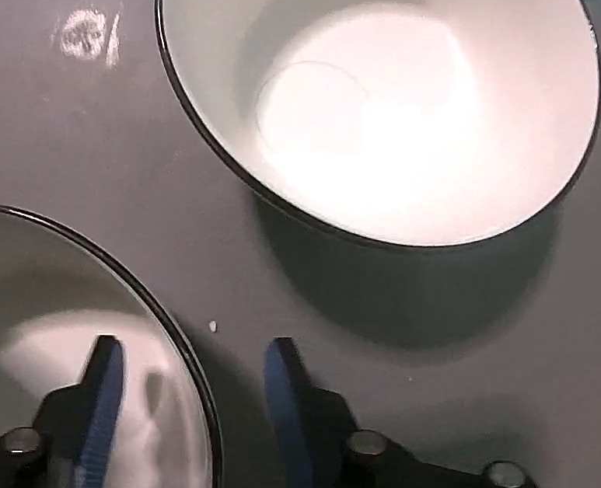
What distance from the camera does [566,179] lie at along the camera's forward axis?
9.5cm

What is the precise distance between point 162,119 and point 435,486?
124 millimetres

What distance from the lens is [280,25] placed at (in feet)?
0.407

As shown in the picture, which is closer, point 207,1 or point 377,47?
point 207,1

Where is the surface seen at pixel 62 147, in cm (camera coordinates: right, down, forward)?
(-7.4, -3.1, 13.7)

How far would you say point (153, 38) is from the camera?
0.463ft

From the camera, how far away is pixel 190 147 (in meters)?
0.142

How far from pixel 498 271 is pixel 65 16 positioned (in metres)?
0.169

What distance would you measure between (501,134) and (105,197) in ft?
0.379

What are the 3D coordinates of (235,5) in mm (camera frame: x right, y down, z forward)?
(-14, -61, 112)

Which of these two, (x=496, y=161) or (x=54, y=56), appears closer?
(x=496, y=161)

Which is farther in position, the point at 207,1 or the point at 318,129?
the point at 318,129

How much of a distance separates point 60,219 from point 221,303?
0.187 ft

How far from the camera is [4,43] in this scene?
5.31 inches

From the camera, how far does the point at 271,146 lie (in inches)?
5.15

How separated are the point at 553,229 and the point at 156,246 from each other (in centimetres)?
13.5

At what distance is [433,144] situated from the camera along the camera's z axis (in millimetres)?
131

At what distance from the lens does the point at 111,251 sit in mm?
138

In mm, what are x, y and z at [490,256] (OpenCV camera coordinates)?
(63, 4, 151)

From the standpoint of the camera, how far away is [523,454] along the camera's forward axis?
151 millimetres

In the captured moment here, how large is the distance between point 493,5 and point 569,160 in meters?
0.046
